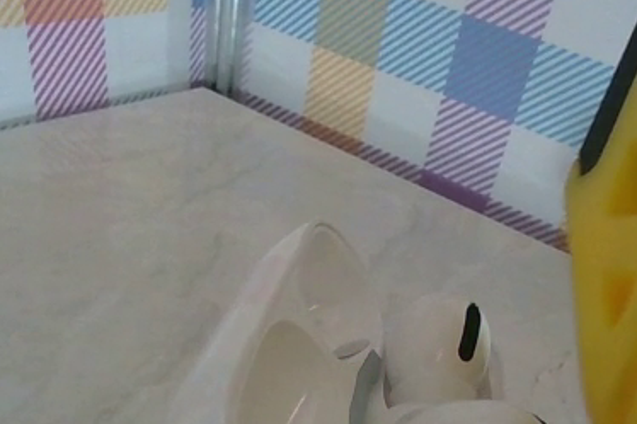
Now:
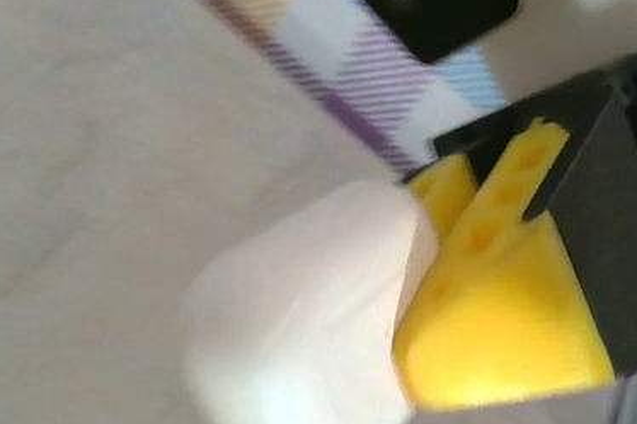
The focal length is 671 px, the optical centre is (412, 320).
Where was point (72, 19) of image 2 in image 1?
[192, 166]
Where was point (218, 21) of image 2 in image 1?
[313, 139]
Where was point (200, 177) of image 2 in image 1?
hidden
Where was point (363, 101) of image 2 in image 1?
[457, 171]
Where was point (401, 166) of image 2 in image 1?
[507, 220]
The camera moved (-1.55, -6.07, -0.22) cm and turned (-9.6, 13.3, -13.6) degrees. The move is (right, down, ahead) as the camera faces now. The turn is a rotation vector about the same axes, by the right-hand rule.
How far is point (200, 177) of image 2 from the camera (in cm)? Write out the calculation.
In image 1: hidden, so can't triangulate
Depth ≈ 50.2 cm
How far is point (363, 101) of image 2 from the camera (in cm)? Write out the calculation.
In image 1: (457, 171)
Lens distortion: small
Without the rotation = (457, 171) rotated by (9.6, -13.3, 13.6) degrees = (350, 44)
Disparity in y = 44 - 101 = -57 px
Pixels from centre = 44 - 320 = -276 px
Depth = (focal length · move down - pixels from centre · move ahead) / disparity = (671 · (-6.07) - (-276) · (-0.22)) / (-57) = (-4072.97 - 60.72) / (-57) = -4133.69 / (-57) = 72.5 cm
